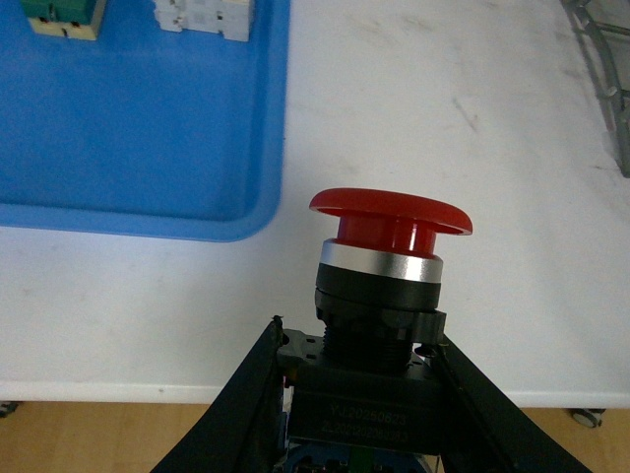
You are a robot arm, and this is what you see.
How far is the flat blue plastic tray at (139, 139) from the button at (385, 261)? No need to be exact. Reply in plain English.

It comes to 0.26 metres.

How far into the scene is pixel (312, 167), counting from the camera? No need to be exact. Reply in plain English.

About 0.31 metres from the camera.

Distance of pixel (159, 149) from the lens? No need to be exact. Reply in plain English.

I'd estimate 0.28 metres.

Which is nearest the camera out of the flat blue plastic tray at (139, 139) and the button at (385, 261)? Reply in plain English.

The nearer one is the button.

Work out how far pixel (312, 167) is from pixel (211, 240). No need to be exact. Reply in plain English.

roughly 0.11 metres

